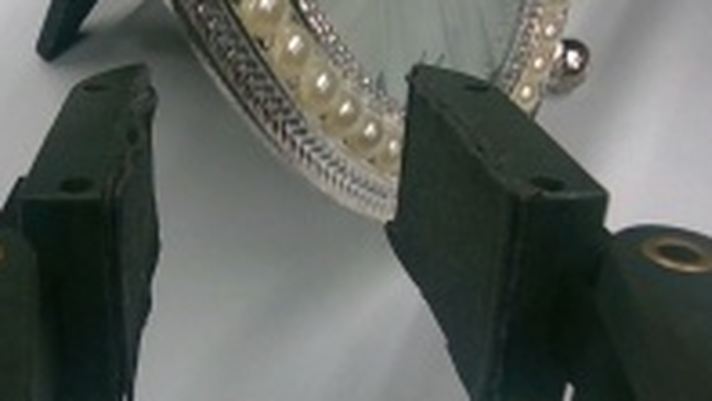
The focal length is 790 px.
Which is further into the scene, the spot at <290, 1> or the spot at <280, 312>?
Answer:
Of the pair the spot at <290, 1> and the spot at <280, 312>, the one farther out is the spot at <280, 312>.
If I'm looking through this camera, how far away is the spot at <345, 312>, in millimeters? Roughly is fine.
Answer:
From the lens, the spot at <345, 312> is about 160 mm away.
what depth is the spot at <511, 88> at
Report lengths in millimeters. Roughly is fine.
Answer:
Relative to the camera, the spot at <511, 88> sits at a depth of 166 mm.
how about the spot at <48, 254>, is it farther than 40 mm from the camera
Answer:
Yes.
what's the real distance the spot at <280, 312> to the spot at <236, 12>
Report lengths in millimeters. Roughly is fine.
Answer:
The Euclidean distance from the spot at <280, 312> to the spot at <236, 12> measures 79 mm.
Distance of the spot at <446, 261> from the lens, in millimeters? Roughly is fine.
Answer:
From where the picture was taken, the spot at <446, 261> is about 94 mm away.
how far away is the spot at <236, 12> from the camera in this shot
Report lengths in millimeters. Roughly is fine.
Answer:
The z-distance from the camera to the spot at <236, 12> is 95 mm.
